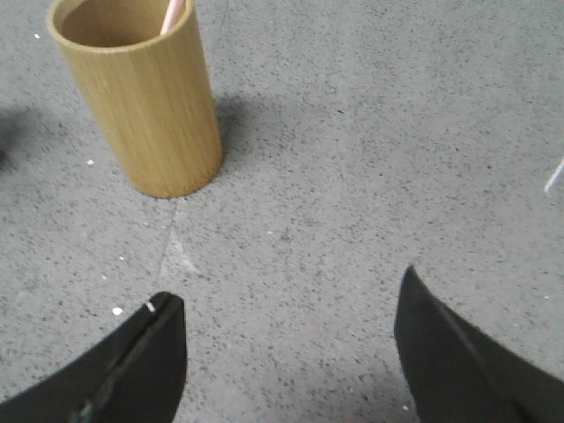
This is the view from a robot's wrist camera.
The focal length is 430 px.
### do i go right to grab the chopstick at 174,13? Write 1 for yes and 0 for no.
0

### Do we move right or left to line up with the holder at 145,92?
left

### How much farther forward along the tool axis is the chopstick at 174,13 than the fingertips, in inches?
7.1 in

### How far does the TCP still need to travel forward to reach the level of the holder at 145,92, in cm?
15.5 cm

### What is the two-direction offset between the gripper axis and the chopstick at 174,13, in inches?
2.6 in to the left and 3.3 in up

